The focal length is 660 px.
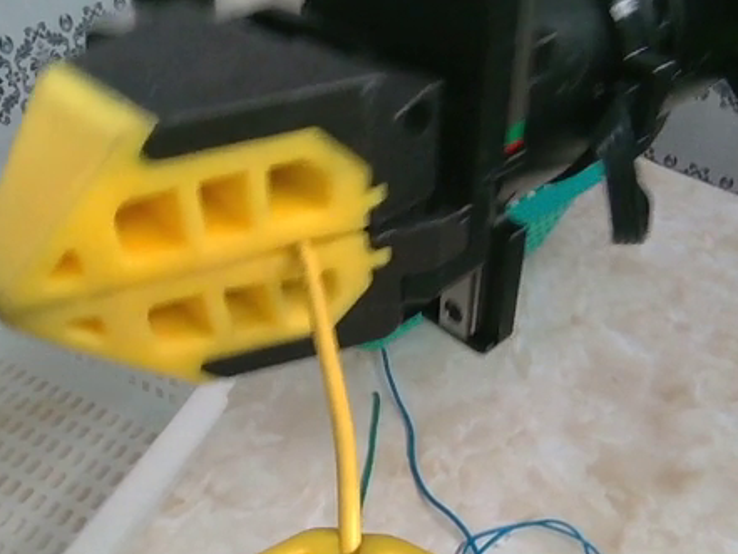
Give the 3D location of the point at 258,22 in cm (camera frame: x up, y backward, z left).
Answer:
(5.0, -13.2, 2.2)

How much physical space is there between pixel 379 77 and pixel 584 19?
0.064m

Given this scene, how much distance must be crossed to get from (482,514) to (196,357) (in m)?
0.299

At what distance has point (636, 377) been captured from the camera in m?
0.452

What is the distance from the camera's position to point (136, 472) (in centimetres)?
26.1

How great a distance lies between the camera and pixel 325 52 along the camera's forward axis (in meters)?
0.104

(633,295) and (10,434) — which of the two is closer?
(10,434)

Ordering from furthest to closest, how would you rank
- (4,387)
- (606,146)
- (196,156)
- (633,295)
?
(633,295), (4,387), (606,146), (196,156)

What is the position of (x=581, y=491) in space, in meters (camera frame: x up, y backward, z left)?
(-0.127, -0.385, -0.126)

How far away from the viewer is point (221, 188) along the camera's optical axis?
10.2cm

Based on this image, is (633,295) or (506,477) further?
(633,295)

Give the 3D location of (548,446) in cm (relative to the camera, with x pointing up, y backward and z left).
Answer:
(-10.6, -40.7, -11.1)

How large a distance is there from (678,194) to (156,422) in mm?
499

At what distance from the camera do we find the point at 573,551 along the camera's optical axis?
1.169ft

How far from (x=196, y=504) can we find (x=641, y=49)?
0.319 metres

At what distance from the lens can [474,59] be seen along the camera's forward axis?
0.107 meters

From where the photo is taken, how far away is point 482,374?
0.446m

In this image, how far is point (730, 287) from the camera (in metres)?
0.528

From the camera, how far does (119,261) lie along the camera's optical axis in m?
0.097

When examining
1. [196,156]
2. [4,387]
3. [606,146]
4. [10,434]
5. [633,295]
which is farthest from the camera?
[633,295]

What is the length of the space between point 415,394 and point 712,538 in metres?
0.190

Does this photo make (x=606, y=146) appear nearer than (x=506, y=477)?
Yes

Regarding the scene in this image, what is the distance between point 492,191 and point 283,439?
308 mm
